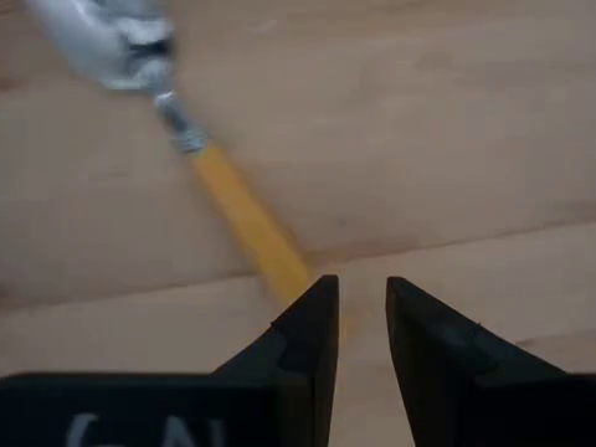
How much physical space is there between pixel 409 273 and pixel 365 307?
0.024 meters

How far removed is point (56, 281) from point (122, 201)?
0.044m

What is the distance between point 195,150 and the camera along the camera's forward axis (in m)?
0.173

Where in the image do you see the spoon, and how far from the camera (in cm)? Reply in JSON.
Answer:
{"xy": [234, 204], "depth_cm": 17.1}

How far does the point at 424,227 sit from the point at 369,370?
67 mm

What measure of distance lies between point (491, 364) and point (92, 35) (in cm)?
17.8

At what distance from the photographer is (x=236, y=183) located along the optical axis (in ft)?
0.559

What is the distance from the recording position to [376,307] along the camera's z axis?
17.2 cm

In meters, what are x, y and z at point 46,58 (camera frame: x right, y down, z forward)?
(-0.106, -0.069, 0.178)

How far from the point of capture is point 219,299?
175mm

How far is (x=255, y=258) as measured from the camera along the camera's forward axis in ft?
0.563

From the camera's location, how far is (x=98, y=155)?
177mm

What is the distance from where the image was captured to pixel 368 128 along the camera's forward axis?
0.171m

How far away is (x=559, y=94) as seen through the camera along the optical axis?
16.6 cm

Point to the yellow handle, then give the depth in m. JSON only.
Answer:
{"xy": [283, 268], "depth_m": 0.170}

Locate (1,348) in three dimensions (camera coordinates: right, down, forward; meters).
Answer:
(-0.127, 0.054, 0.181)
